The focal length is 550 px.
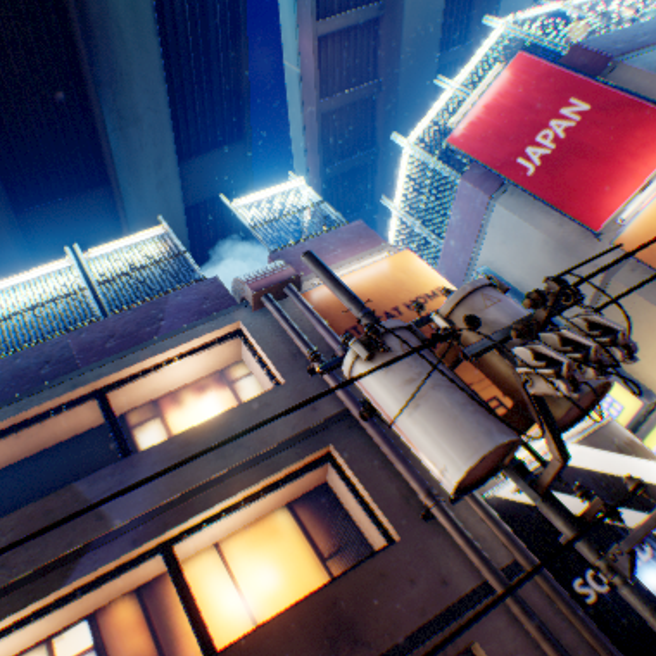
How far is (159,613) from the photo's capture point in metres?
7.88

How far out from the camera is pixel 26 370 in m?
9.20

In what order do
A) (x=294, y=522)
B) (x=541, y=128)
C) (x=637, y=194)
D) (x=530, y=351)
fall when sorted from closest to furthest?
(x=530, y=351) < (x=294, y=522) < (x=637, y=194) < (x=541, y=128)

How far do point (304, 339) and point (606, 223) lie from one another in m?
6.67

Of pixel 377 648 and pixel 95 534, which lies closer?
pixel 377 648

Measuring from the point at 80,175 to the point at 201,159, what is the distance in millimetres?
5385

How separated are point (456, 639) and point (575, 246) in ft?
26.9

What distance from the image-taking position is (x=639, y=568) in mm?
7766

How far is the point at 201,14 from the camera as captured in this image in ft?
66.1

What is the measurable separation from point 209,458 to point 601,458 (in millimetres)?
5703

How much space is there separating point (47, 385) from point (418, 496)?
622 cm

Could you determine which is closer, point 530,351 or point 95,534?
point 530,351

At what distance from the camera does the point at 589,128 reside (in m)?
12.3

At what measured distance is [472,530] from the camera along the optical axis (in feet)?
26.5

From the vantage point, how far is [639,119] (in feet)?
38.7

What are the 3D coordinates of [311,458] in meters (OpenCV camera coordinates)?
(-0.32, 1.98, 8.72)

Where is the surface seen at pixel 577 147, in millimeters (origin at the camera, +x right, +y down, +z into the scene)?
(5174, -3871, 12334)

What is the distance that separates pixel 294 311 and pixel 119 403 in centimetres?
367

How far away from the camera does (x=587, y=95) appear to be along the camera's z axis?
40.8ft

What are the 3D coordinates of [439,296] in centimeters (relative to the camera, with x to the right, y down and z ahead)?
(202, -64, 1083)

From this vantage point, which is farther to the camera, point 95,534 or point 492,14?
point 492,14

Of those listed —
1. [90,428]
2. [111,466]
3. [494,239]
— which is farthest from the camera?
[494,239]

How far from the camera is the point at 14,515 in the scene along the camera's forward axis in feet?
24.7
